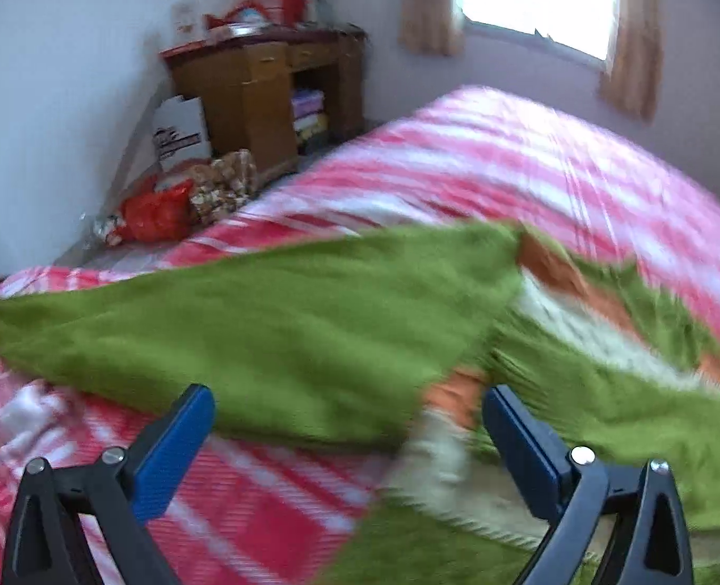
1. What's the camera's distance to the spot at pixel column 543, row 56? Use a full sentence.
Measured from the camera, the spot at pixel column 543, row 56 is 1297 mm away.
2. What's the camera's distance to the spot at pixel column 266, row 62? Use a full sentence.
Measured from the camera, the spot at pixel column 266, row 62 is 1123 mm away.
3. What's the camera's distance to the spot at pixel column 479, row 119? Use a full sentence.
Measured from the camera, the spot at pixel column 479, row 119 is 589 mm away.
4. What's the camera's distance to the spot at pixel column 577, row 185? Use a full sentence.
Measured from the camera, the spot at pixel column 577, row 185 is 383 mm away.
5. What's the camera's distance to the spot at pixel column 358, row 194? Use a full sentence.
Measured from the camera, the spot at pixel column 358, row 194 is 290 mm away.
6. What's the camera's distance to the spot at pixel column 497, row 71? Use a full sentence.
Measured from the camera, the spot at pixel column 497, row 71 is 1495 mm away.
